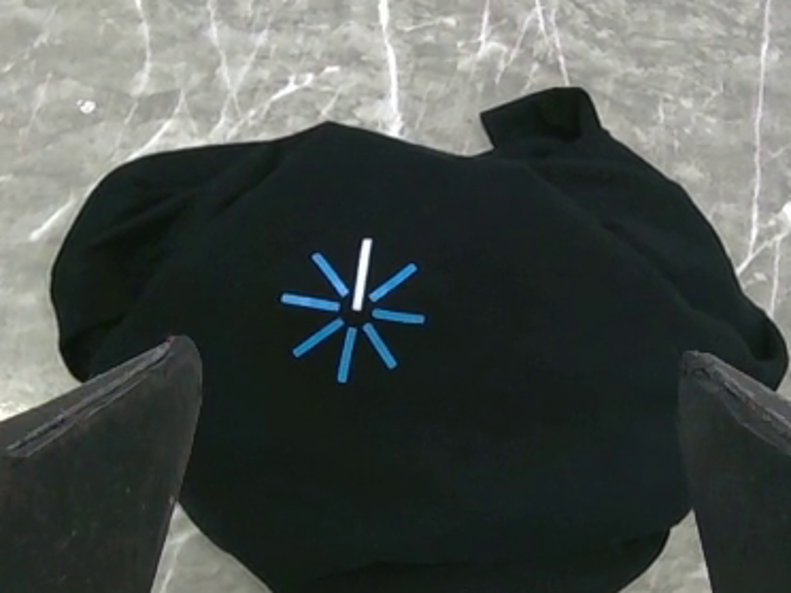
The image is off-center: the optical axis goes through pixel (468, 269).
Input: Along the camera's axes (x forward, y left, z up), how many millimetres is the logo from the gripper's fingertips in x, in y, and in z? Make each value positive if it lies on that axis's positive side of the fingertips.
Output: 156, 34, 6
